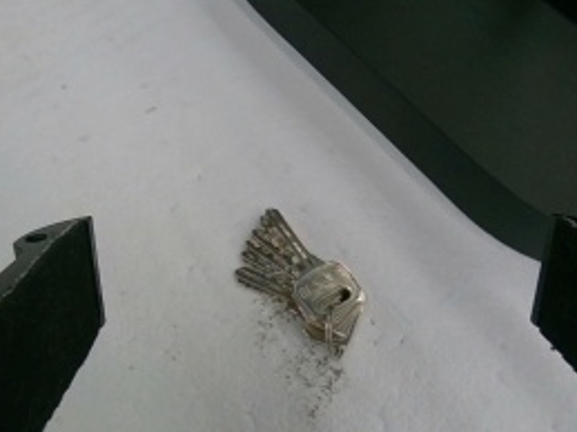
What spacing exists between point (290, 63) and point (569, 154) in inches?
5.40

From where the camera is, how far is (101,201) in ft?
0.665

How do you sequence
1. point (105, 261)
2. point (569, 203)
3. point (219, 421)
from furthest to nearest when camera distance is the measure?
point (569, 203) > point (105, 261) > point (219, 421)

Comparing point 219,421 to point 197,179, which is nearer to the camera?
point 219,421

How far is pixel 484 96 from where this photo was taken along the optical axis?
0.785 ft

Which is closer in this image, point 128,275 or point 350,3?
point 128,275

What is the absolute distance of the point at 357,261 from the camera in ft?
0.660

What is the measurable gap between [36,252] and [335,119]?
0.173 m

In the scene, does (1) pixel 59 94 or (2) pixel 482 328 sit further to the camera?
(1) pixel 59 94

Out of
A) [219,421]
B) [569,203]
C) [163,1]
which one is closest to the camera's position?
[219,421]

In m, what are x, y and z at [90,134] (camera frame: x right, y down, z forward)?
(-0.090, -0.037, 0.215)

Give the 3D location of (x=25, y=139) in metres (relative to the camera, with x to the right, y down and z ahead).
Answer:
(-0.119, -0.035, 0.212)

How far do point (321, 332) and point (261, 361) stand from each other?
0.083 ft

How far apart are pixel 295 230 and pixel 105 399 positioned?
0.319 feet

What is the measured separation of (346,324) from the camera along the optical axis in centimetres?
18.4

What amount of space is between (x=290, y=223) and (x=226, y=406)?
7.6cm

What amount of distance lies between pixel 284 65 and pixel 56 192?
4.79 inches

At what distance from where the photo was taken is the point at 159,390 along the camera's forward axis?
17.5 cm

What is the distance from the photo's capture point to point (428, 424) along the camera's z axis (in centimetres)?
17.8

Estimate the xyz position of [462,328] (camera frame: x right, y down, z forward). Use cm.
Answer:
(6.8, 4.4, 19.3)

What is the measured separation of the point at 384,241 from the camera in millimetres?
205

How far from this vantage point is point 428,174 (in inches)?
8.53

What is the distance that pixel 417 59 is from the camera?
24.6cm
